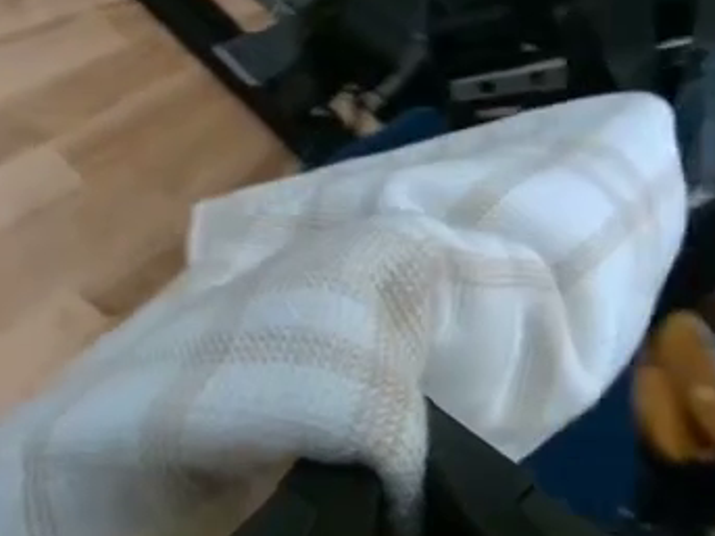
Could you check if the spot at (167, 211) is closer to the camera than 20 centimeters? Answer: no
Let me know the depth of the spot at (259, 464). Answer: 8.5 centimeters, roughly.
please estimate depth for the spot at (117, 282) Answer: Roughly 45.9 centimeters from the viewpoint.
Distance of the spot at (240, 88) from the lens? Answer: The spot at (240, 88) sits about 71.4 centimeters away.
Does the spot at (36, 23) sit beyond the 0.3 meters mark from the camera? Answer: yes
